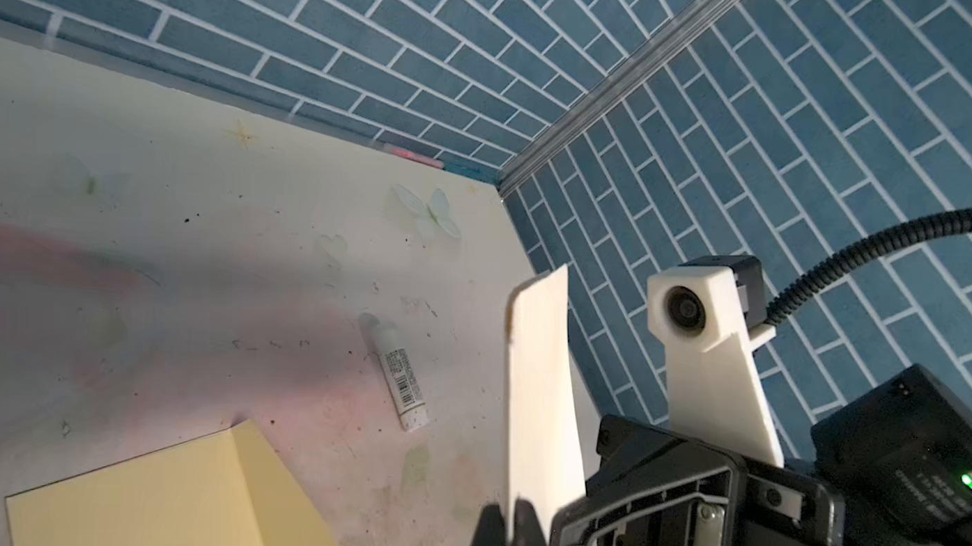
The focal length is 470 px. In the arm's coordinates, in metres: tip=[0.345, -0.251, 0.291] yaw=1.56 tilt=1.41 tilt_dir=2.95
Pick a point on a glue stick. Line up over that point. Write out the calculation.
Glue stick: pixel (398, 372)
Going straight down, the gripper lands: below the picture
Error right in the picture ≈ 0.132 m
Error up in the picture ≈ 0.230 m
Picture right, in the arm's axes = (cos(yaw), sin(yaw)) = (cos(1.56), sin(1.56)) = (0.011, 1.000)
Picture up, in the arm's axes = (-sin(yaw), cos(yaw)) = (-1.000, 0.011)
Move = error right × picture right + error up × picture up = 0.132 × (0.011, 1.000) + 0.230 × (-1.000, 0.011) = (-0.229, 0.135) m
New position = tip + move = (0.345, -0.251) + (-0.229, 0.135) = (0.116, -0.116) m
Length of the move = √((-0.229)² + 0.135²) = 0.266 m
Lined up to begin with (within 0.02 m)? 0.266 ≥ 0.02, so no
